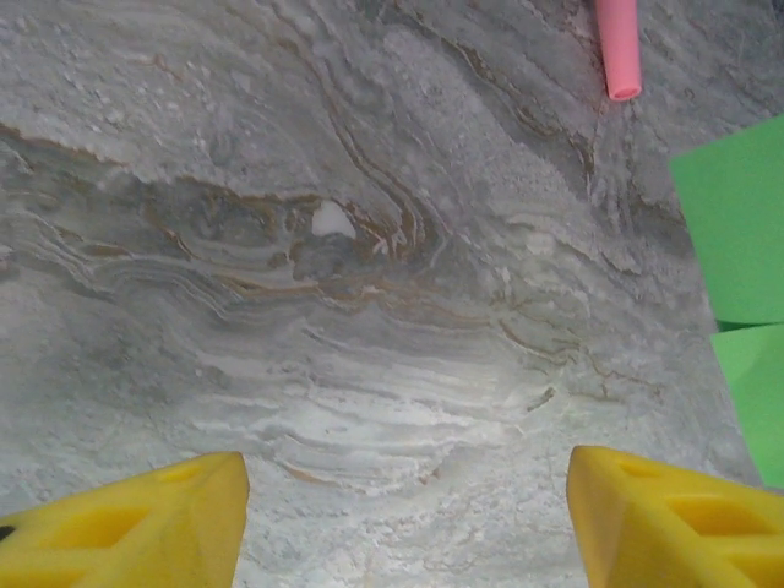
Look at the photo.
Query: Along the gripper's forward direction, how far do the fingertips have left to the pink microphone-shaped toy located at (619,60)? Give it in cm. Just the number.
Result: 31.7
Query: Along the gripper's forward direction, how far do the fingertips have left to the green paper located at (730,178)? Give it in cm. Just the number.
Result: 18.2
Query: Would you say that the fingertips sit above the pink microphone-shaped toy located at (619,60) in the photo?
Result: no
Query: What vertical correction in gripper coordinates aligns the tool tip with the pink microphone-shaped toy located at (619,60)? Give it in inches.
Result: 3.0 up
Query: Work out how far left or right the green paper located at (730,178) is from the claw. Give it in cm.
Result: 16.9 to the right
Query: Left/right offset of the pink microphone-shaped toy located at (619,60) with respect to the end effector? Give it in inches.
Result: 6.1 to the right
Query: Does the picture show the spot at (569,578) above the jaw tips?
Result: no
